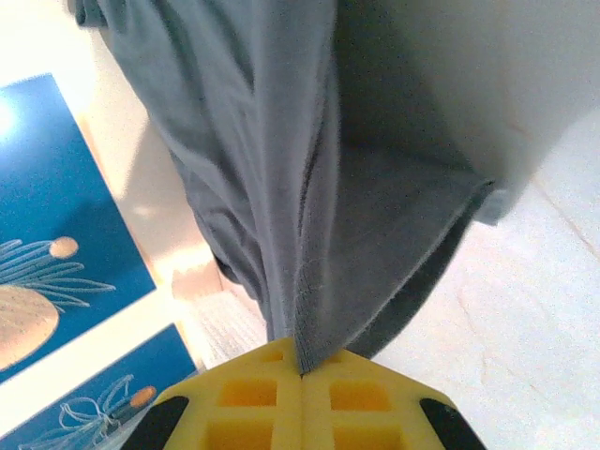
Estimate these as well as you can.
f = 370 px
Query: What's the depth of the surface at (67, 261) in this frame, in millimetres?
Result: 535 mm.
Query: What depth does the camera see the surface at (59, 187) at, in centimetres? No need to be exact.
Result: 47 cm.
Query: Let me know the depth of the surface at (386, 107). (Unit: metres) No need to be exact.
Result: 0.23 m.
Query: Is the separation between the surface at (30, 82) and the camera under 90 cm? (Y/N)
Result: Y.
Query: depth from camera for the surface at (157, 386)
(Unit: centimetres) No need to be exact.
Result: 87 cm.
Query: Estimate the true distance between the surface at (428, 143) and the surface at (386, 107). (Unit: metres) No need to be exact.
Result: 0.04 m.
